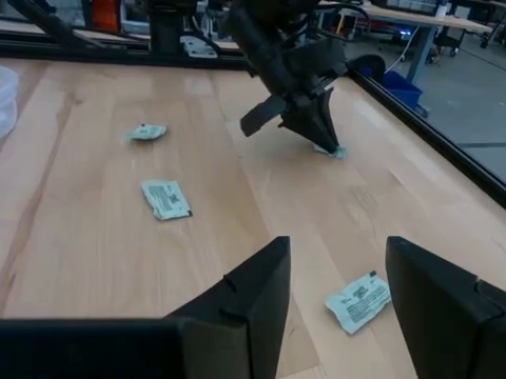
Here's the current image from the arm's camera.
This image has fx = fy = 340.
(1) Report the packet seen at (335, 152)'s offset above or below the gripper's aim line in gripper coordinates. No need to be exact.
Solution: down: 6 centimetres
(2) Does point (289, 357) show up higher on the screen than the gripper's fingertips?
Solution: no
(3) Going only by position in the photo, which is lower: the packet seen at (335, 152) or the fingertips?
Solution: the fingertips
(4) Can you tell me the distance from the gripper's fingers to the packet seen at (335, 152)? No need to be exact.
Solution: 35 centimetres
